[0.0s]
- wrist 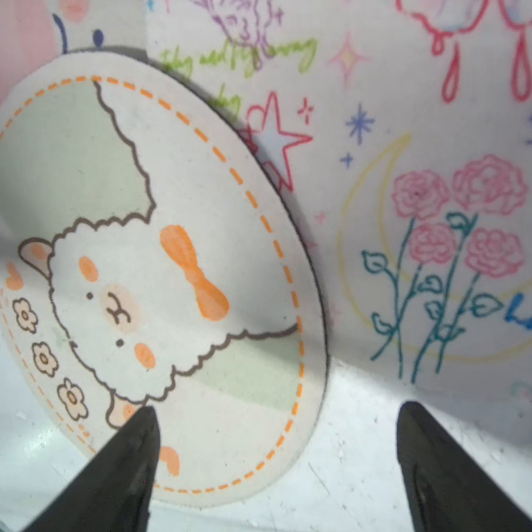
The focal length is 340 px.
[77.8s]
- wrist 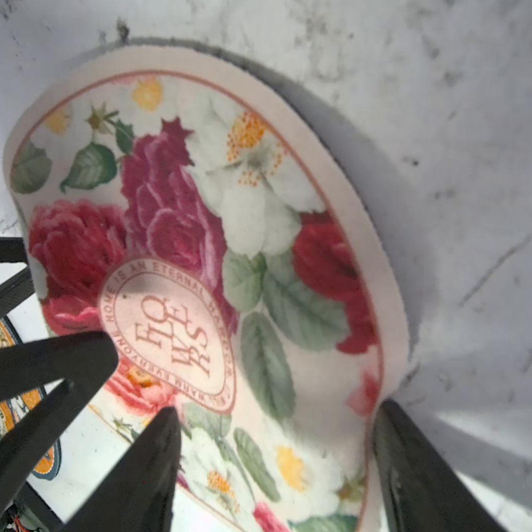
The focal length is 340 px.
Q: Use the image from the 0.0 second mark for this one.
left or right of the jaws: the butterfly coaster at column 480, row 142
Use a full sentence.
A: Relative to my fingers, the butterfly coaster at column 480, row 142 is on my right.
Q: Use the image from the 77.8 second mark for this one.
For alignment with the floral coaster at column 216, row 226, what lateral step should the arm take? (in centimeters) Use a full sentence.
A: The side offset from the fingertips to the floral coaster at column 216, row 226 works out to 1.8 centimetres to the left.
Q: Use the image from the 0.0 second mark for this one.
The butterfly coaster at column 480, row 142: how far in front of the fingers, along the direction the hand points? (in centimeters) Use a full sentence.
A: The axial distance from the jaws to the butterfly coaster at column 480, row 142 is 2.3 centimetres.
